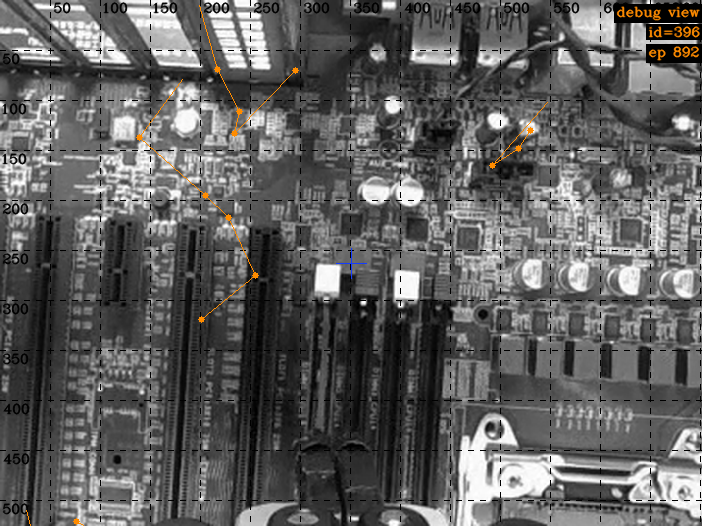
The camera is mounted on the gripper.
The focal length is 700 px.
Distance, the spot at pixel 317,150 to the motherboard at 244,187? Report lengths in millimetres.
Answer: 24
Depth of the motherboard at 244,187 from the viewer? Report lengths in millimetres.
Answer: 201
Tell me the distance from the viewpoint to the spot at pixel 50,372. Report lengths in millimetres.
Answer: 191
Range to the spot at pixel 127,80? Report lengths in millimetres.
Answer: 200
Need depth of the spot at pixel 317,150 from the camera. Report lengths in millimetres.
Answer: 203
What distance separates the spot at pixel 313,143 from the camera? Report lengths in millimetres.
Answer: 203
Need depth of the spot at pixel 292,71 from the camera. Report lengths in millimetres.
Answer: 193
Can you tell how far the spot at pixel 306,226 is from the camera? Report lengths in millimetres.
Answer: 202
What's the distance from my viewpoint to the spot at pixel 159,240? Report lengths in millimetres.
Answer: 200
